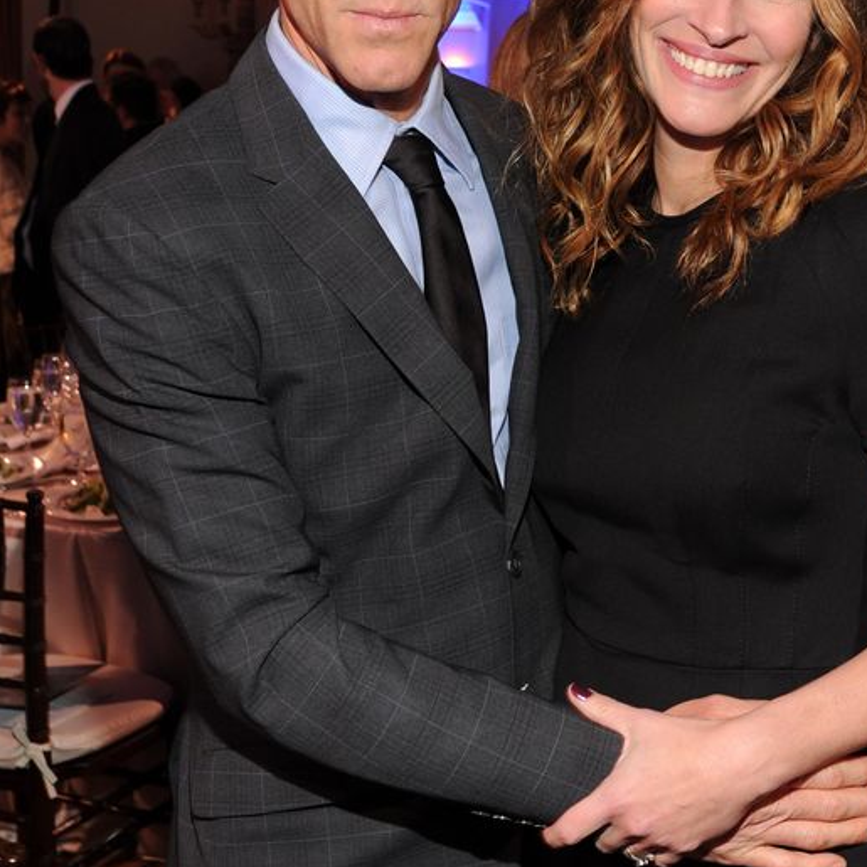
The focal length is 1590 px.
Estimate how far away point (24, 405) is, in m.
4.258
